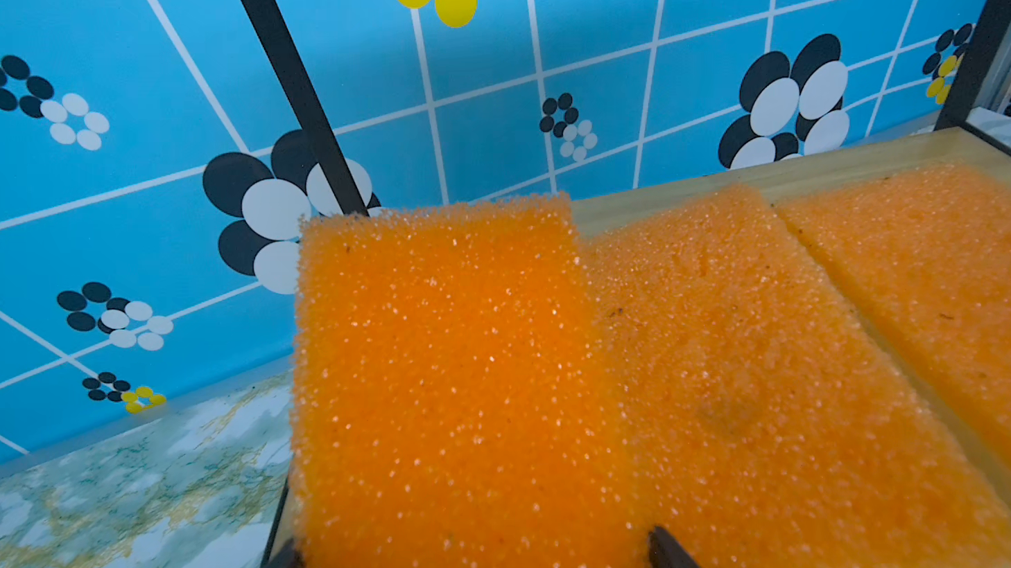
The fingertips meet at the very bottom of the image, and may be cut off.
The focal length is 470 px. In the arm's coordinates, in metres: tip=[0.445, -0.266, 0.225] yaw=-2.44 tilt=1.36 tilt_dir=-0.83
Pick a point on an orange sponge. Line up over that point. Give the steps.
Orange sponge: at (452, 367)
Spot straight below the gripper: (474, 554)
Gap right in the picture ≈ 0.001 m
Gap up in the picture ≈ 0.024 m
Picture right, in the arm's axes = (cos(yaw), sin(yaw)) = (cos(-2.44), sin(-2.44)) = (-0.764, -0.645)
Picture up, in the arm's axes = (-sin(yaw), cos(yaw)) = (0.645, -0.764)
Move = gap right × picture right + gap up × picture up = 0.001 × (-0.764, -0.645) + 0.024 × (0.645, -0.764) = (0.015, -0.019) m
Goal = tip + move = (0.445, -0.266) + (0.015, -0.019) = (0.460, -0.285) m
Length of the move = √(0.015² + (-0.019)²) = 0.024 m
Lined up before moving (within 0.02 m)? 0.024 ≥ 0.02, so no
